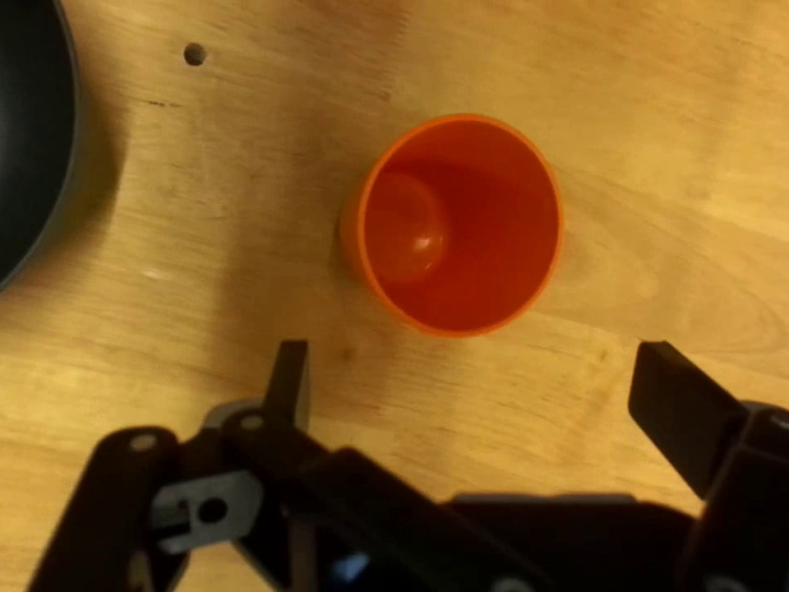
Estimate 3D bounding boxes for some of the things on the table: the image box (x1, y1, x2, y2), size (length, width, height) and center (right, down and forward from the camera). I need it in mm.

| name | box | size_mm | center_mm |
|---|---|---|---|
| orange plastic cup | [339, 114, 562, 337] | [77, 73, 86] | [16, -27, 258] |

